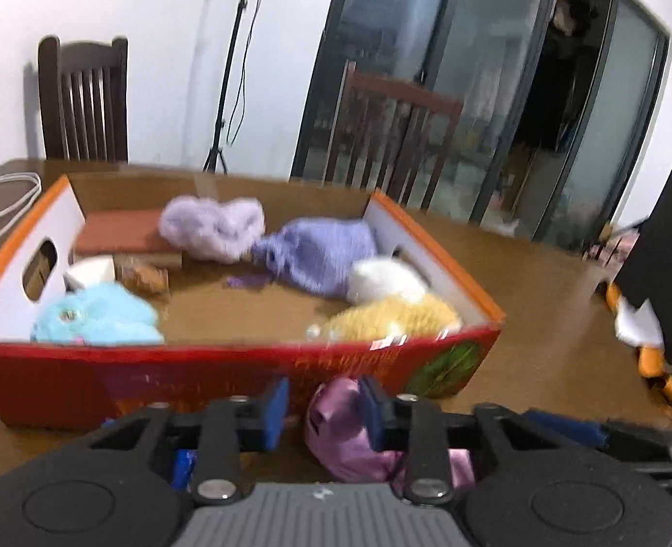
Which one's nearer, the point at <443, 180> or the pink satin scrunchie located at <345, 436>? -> pink satin scrunchie located at <345, 436>
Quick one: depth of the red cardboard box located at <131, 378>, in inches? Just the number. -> 5.6
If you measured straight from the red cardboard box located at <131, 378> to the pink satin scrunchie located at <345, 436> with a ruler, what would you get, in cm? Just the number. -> 10.1
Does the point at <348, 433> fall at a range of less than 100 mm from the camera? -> nope
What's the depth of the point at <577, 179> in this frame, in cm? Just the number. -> 205.3
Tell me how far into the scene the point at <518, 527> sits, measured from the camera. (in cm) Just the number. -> 4.2
